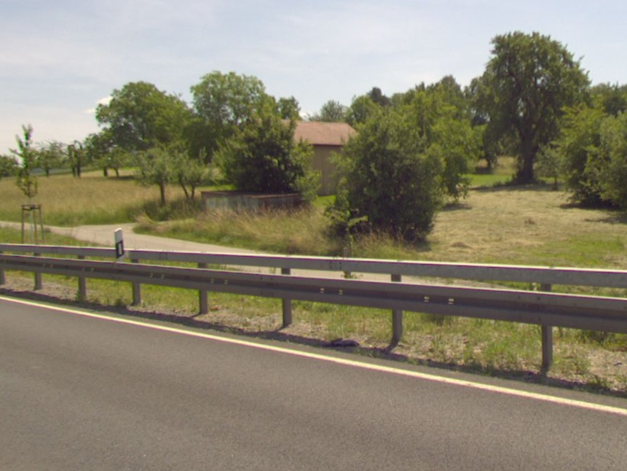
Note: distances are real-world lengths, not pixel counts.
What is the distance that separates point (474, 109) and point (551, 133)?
1059 cm

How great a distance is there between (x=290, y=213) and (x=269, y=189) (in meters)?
5.75

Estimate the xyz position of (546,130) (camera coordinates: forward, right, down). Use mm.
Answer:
(68485, 22794, -9910)

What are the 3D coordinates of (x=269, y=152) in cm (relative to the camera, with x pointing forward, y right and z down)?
(3606, -208, -400)

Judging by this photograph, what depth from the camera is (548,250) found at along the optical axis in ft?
87.6

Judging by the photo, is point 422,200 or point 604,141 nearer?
point 422,200

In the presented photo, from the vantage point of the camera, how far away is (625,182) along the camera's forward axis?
1398 inches

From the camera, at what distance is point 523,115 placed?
2716 inches

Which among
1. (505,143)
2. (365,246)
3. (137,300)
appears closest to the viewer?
(137,300)

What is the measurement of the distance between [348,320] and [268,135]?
26.7 meters

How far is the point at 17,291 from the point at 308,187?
65.4ft

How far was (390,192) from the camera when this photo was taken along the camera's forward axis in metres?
27.9

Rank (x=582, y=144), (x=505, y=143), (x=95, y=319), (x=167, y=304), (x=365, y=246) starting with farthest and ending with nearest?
(x=505, y=143)
(x=582, y=144)
(x=365, y=246)
(x=167, y=304)
(x=95, y=319)

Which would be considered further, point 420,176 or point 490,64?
point 490,64

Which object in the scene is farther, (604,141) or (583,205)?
(583,205)

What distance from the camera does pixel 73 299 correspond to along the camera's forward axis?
1467 cm

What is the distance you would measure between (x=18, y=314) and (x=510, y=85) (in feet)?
211

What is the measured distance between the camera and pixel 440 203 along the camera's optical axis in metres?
29.0

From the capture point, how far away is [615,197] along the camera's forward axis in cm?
3698

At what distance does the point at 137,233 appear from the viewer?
37230mm

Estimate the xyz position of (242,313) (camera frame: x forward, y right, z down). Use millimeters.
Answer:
(11816, -1090, 1190)

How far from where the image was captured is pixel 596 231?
105ft

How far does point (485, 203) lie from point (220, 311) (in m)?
40.4
